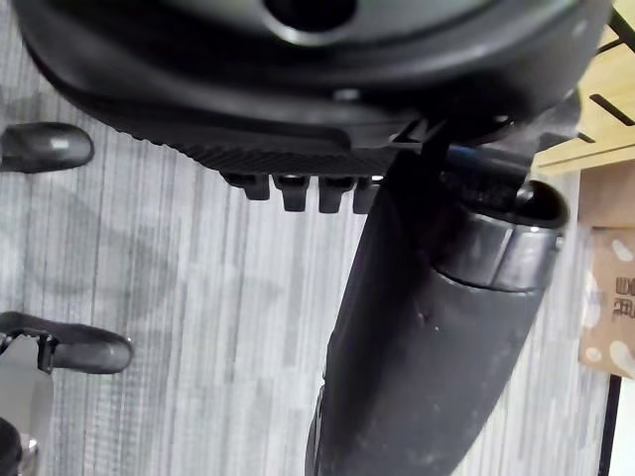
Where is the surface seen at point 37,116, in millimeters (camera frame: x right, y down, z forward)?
(-452, -214, 459)

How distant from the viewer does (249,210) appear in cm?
61.6

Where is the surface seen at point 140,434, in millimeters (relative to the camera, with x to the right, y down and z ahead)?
(-351, 338, 562)

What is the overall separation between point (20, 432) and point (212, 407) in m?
0.358

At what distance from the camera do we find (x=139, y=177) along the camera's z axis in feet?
1.730

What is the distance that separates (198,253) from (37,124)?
12.02 inches

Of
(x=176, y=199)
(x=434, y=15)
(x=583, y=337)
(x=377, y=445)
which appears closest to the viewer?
(x=434, y=15)

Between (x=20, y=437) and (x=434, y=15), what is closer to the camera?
(x=434, y=15)

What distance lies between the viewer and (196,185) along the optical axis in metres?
0.569

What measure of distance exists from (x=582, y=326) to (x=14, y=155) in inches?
74.24

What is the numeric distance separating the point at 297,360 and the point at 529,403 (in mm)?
1046

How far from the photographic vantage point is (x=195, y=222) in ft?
1.881

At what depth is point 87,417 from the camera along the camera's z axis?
0.523 m

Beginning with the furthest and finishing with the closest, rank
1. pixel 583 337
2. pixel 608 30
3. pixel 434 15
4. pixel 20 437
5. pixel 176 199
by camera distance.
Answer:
pixel 583 337 → pixel 176 199 → pixel 608 30 → pixel 20 437 → pixel 434 15

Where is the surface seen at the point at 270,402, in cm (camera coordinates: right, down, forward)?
(-13.0, 33.2, 67.2)

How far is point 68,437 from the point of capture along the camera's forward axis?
1.680 feet

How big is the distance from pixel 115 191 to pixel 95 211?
4.5 centimetres

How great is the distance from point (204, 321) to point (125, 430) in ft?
0.763

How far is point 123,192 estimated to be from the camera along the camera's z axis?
520mm

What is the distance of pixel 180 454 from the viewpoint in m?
0.596

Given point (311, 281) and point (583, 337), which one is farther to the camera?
point (583, 337)

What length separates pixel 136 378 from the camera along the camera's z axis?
551mm

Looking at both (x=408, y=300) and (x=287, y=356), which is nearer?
(x=408, y=300)
